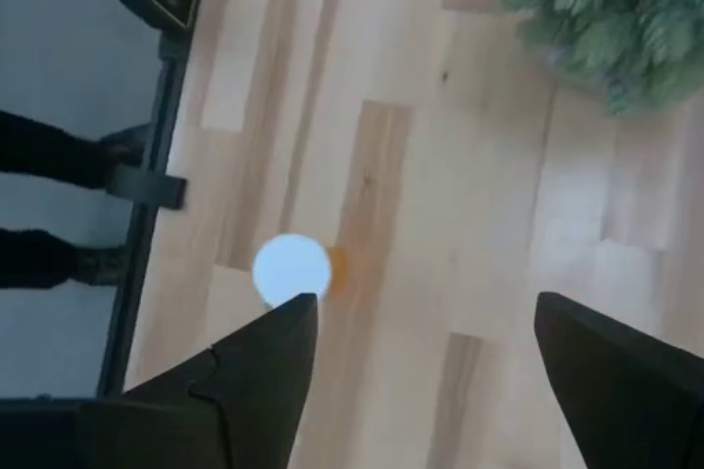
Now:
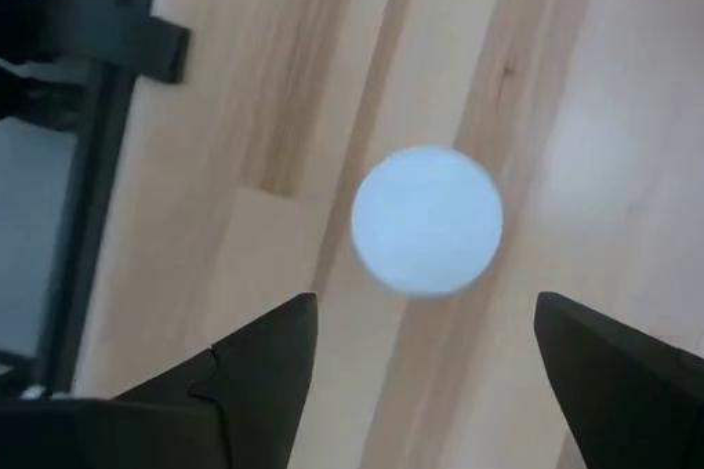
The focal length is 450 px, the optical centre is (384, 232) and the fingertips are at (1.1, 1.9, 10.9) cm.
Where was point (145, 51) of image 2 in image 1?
[162, 194]
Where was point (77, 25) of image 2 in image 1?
[125, 185]
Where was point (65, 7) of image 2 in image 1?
[118, 177]
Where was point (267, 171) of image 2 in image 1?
[231, 256]
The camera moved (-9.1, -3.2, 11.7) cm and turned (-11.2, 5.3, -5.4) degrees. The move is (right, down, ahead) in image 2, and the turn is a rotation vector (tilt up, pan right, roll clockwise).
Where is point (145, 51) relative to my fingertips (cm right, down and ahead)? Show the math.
In image 1: (162, 194)
Lens distortion: small, but there's too little parallax to triangulate reliably
Depth by eye ≈ 19.4 cm
Right of the camera = (x - centre x) × depth / focal length = (145 - 384) × 19.4 / 450 = -10.3 cm
Down from the camera = (y - centre y) × depth / focal length = (51 - 232) × 19.4 / 450 = -7.8 cm
From the fingertips = (right, down, depth) - fingertips = (-10.3, -7.8, 19.4) - (1.1, 1.9, 10.9) = (-11.4, -9.7, 8.5) cm
If I closed now, would that point be between the fingertips? no
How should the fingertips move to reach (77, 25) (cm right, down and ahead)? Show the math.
In image 1: (125, 185)
Lens distortion: small
Corrected for the turn = (125, 185) rotated by (11.2, -5.3, 5.4) degrees = (62, 58)
Parallax in y = 58 - 25 = 33 px
Pixels from centre = 58 - 232 = -174 px
Depth = (focal length × move down - pixels from centre × move ahead) / parallax = (450 × (-3.2) - (-174) × 11.7) / 33 = (-1440 - (-2035.8)) / 33 = 595.8 / 33 = 18.1 cm
Right of the camera ≈ -12.5 cm
Down from the camera ≈ -8.5 cm
From the fingertips = (right, down, depth) - fingertips = (-12.5, -8.5, 18.1) - (1.1, 1.9, 10.9) = (-13.6, -10.4, 7.2) cm
If I closed now, would that point be between the fingertips? no
